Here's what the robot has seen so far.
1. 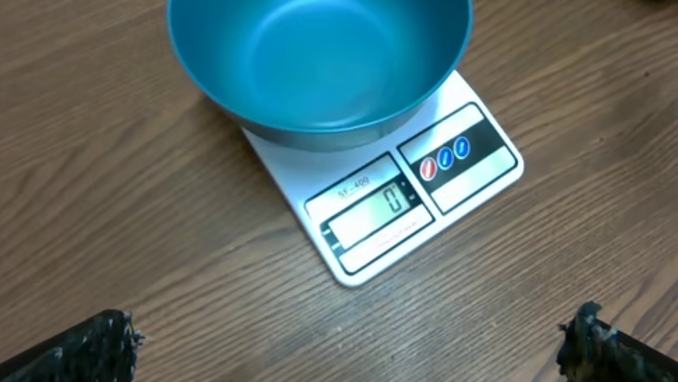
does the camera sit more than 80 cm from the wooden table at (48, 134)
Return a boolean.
false
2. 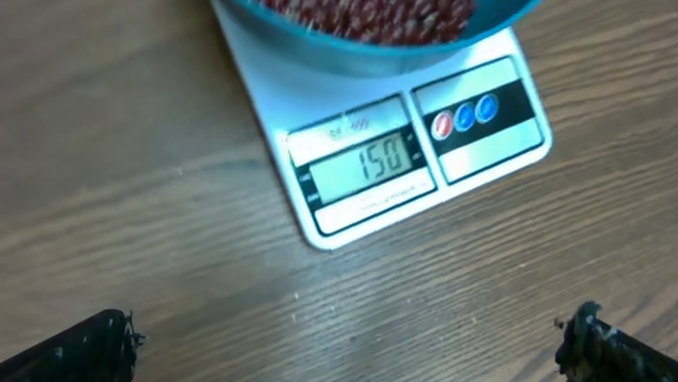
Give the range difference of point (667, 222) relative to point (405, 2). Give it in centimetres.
~6.6 cm
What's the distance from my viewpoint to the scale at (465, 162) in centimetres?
~24.4 cm
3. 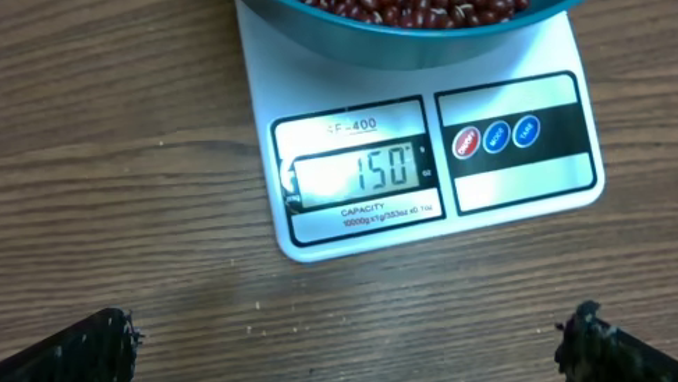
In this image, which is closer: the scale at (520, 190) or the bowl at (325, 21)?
the bowl
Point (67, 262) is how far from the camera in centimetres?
~20.5 cm
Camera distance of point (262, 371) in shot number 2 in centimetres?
~22.7 cm
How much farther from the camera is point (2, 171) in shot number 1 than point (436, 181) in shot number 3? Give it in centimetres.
12.5 cm
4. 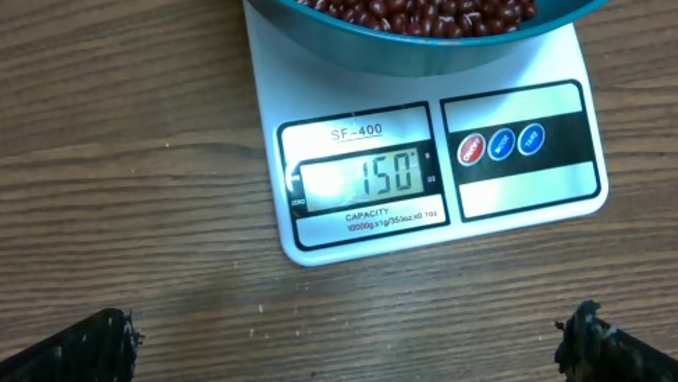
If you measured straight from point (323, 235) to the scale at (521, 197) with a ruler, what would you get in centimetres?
~9.0 cm
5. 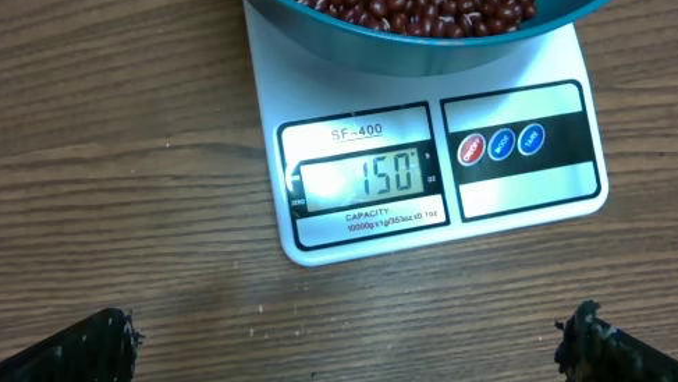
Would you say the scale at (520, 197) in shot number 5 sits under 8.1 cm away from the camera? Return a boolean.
false
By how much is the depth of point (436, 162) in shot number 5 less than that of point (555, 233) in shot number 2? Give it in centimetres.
6.4 cm
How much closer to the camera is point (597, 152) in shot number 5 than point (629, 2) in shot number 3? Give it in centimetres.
3.1 cm
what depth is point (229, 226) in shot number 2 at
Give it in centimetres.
~23.6 cm
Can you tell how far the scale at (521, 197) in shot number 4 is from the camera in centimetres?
~20.1 cm
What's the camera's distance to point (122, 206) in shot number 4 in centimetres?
~21.0 cm
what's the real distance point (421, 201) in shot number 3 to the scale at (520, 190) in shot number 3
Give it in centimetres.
~4.6 cm
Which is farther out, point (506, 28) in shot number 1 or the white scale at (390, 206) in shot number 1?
point (506, 28) in shot number 1
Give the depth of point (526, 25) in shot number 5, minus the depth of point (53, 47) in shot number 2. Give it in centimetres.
-6.5 cm
